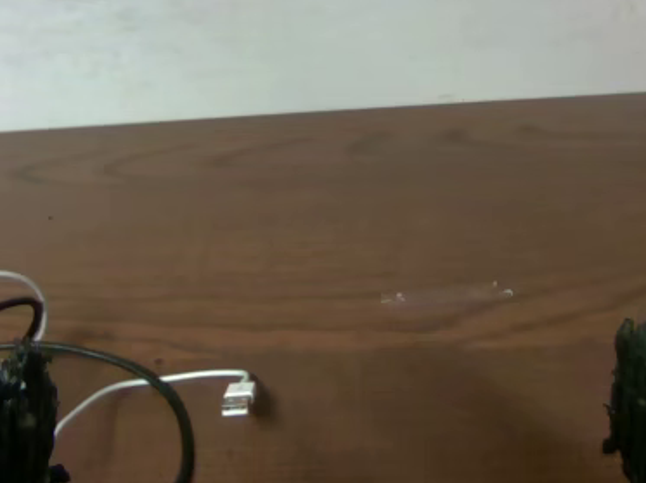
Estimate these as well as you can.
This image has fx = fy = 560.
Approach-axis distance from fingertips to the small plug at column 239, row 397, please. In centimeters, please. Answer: 16 centimeters or so.
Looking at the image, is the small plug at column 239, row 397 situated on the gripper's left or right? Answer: I'd say left.
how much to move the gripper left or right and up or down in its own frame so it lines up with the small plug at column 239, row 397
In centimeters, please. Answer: Go 4 centimeters to the left and 15 centimeters down.
